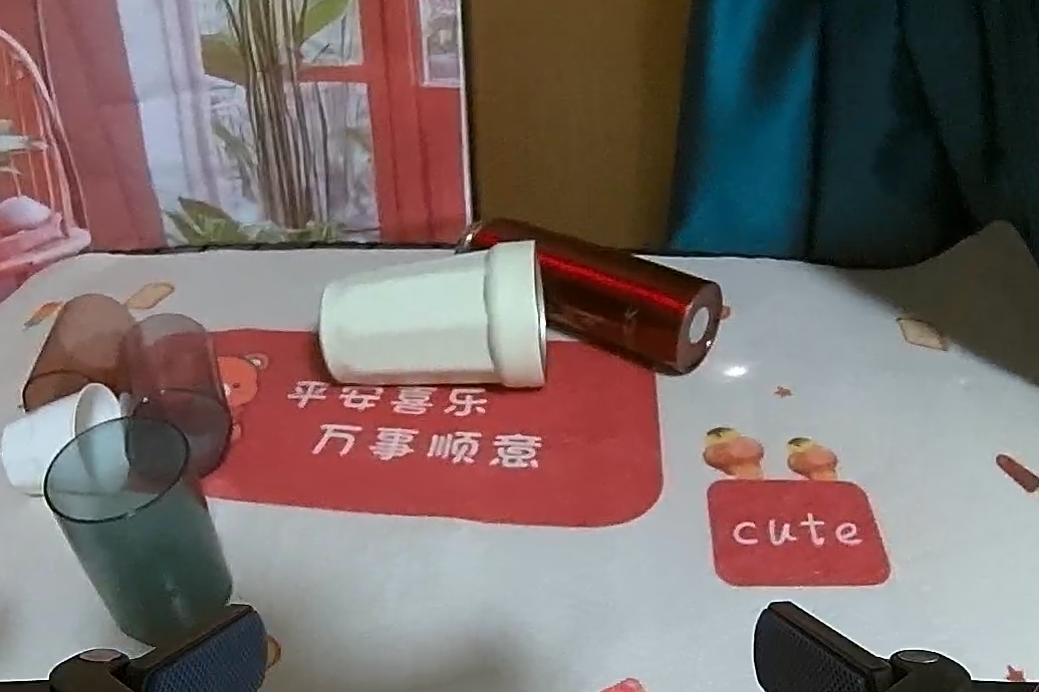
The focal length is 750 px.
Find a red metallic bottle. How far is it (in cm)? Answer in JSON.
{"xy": [627, 309], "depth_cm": 47.0}
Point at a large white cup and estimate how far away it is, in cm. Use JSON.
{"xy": [437, 329], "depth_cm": 43.3}
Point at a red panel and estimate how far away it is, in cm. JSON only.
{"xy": [447, 434], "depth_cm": 44.3}
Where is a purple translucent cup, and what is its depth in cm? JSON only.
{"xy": [176, 384], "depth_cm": 38.4}
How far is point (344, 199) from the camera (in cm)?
83.7
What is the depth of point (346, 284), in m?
0.449
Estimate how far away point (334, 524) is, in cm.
38.7
